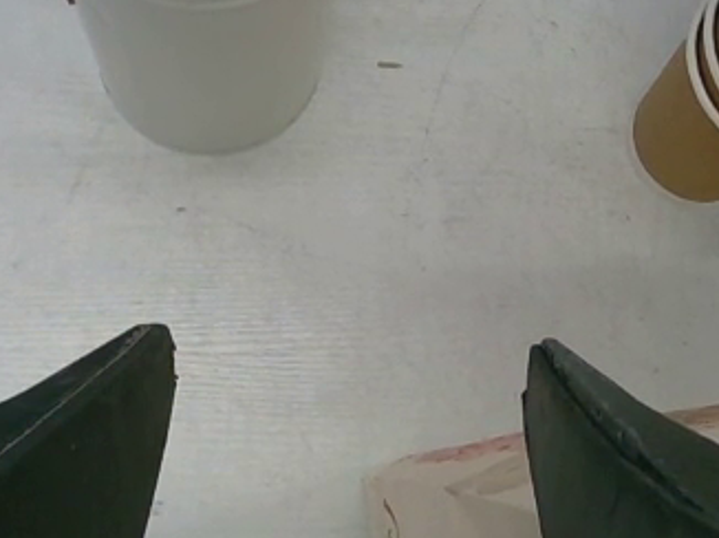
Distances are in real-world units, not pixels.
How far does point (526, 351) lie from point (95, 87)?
234 millimetres

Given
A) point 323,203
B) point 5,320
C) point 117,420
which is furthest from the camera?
point 323,203

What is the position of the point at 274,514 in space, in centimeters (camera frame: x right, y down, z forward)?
(-3.6, 10.4, 36.8)

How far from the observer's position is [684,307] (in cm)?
41.3

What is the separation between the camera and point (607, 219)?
16.50 inches

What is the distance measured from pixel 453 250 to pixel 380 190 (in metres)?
0.044

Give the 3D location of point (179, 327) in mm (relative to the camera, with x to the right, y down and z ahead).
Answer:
(-79, 25, 383)

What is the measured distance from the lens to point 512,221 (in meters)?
0.413

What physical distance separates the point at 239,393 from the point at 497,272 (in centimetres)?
13.1

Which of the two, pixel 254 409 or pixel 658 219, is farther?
pixel 658 219

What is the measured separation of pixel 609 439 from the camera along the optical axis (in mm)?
96

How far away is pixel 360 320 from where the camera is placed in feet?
1.289

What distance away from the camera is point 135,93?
35.9 cm

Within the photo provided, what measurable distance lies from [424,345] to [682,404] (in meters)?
0.124

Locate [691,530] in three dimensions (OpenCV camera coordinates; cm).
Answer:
(2.7, 2.1, 7.0)

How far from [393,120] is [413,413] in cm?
14.0

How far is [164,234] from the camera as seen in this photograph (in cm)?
39.2

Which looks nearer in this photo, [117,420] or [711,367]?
[117,420]

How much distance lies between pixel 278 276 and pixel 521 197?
0.123 m

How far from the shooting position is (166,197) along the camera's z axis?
396mm

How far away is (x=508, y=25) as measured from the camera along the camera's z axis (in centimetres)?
43.9

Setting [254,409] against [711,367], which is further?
[711,367]

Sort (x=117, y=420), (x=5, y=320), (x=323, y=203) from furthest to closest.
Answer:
(x=323, y=203) > (x=5, y=320) > (x=117, y=420)
